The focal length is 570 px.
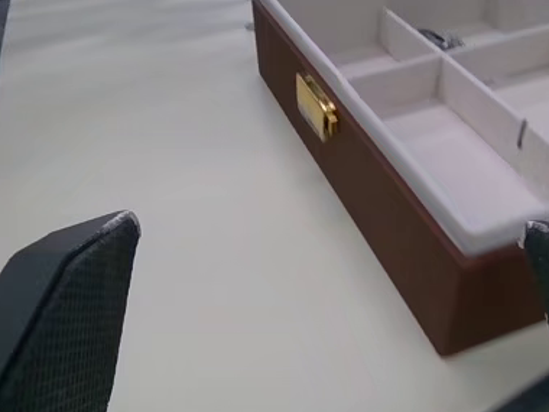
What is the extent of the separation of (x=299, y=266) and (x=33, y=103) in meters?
0.22

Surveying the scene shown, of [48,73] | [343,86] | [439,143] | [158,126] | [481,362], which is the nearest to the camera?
[481,362]

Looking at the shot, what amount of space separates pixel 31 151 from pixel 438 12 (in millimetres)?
262

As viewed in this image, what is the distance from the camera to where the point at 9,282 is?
0.235 feet

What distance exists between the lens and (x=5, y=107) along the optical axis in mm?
351

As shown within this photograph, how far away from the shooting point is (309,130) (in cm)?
28.2

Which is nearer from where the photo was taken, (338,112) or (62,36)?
(338,112)

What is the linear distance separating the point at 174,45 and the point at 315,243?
0.709 feet

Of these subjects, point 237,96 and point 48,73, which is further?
point 48,73

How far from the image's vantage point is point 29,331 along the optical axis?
2.48 inches

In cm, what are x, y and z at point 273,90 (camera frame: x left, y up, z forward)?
(0.1, 6.9, 33.4)

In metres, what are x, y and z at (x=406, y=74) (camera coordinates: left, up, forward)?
(-0.070, 0.070, 0.295)

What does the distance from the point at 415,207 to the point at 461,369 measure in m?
0.06

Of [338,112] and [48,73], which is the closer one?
[338,112]

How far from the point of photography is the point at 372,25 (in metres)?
0.35

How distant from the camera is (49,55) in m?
0.40

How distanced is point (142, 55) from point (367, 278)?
24.3 centimetres

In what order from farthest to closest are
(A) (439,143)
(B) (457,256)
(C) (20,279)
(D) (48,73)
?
1. (D) (48,73)
2. (A) (439,143)
3. (B) (457,256)
4. (C) (20,279)

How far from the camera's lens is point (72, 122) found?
13.15 inches

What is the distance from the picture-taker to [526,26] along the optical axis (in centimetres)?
33.7

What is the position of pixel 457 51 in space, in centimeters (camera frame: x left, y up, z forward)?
(-9.9, 8.3, 29.9)

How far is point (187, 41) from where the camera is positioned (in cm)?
40.0

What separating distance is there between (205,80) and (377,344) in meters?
0.21
